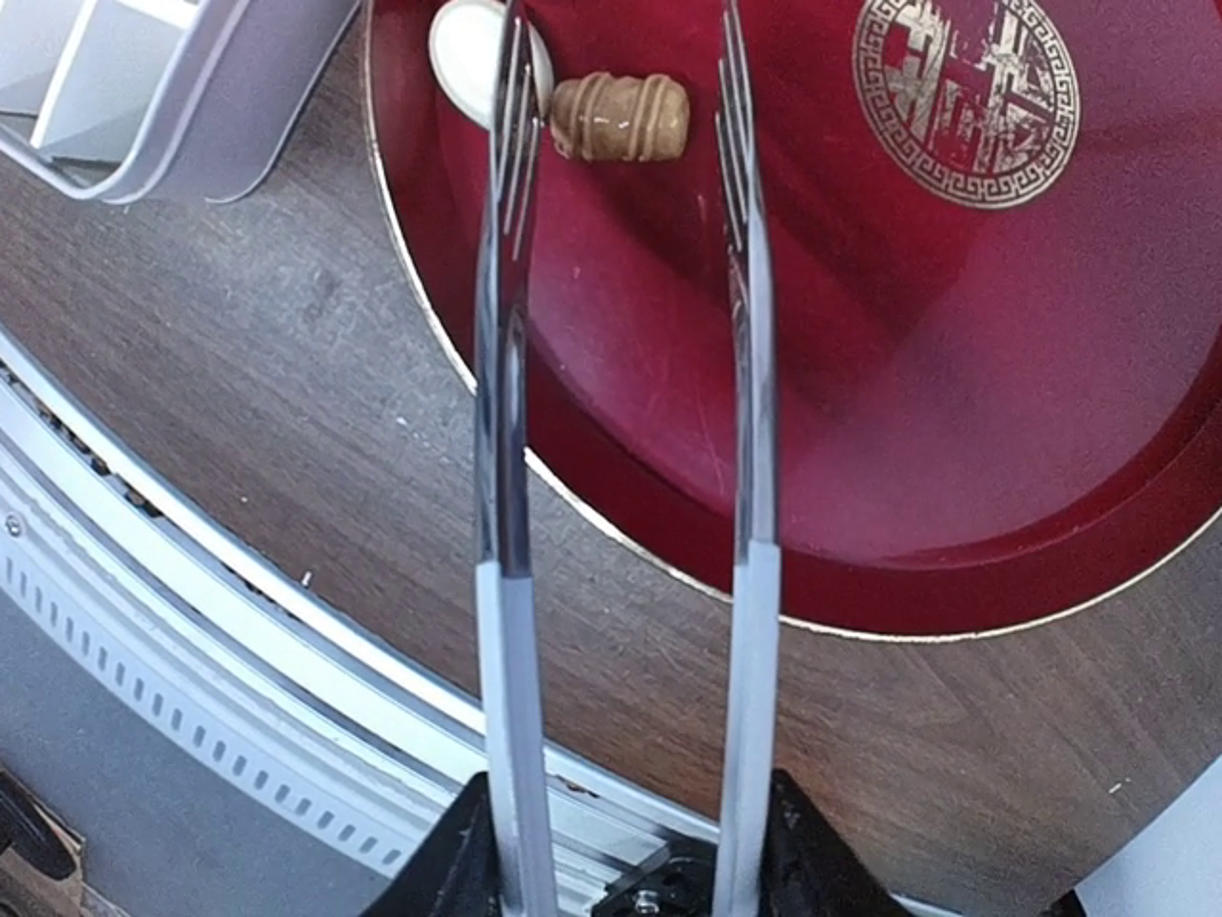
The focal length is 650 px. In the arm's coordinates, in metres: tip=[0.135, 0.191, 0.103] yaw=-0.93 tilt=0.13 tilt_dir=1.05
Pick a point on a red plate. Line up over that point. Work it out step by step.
Red plate: at (995, 176)
Where the gripper would land: (645, 546)
Error right in the image: about 0.095 m
Error up in the image: about 0.106 m
Image right, in the arm's axes = (cos(yaw), sin(yaw)) = (cos(-0.93), sin(-0.93)) = (0.598, -0.802)
Image up, in the arm's axes = (-sin(yaw), cos(yaw)) = (0.802, 0.598)
Move = error right * image right + error up * image up = 0.095 * (0.598, -0.802) + 0.106 * (0.802, 0.598) = (0.142, -0.013) m
New position = tip + move = (0.135, 0.191) + (0.142, -0.013) = (0.277, 0.178) m
Distance to move = sqrt(0.142^2 + (-0.013)^2) = 0.143 m
Lined up already (within 0.02 m)? 0.143 >= 0.02, so no
